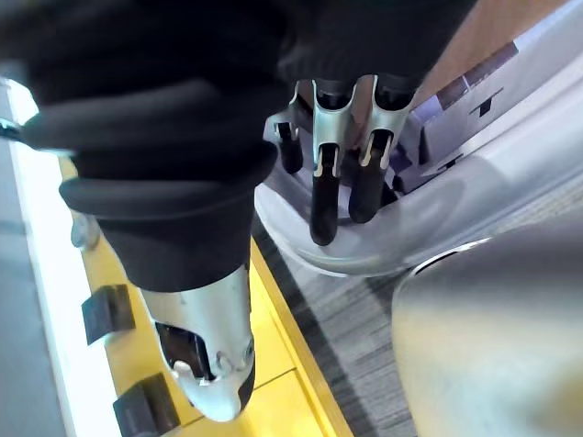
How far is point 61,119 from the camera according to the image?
0.138ft

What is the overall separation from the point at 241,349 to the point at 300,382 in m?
0.384

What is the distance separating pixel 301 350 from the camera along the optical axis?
43.4 cm

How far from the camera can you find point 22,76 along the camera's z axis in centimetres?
4.1

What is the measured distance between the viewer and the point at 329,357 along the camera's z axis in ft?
1.884

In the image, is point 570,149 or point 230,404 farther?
point 570,149

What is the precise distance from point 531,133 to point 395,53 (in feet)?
0.389

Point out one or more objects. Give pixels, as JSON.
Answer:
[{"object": "grey bin", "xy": [382, 236]}]

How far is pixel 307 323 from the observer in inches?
23.80

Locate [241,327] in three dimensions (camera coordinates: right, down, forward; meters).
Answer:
(-0.013, 0.028, 0.071)

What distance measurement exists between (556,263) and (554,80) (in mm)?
118

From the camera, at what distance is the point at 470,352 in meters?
0.067

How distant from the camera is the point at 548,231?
82 millimetres

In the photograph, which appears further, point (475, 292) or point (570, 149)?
point (570, 149)

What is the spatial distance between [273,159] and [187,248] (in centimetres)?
2.6

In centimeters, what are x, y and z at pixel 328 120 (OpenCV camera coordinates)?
(1.5, -4.0, 11.8)

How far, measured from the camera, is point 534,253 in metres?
0.080

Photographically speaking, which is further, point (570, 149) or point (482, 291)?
point (570, 149)
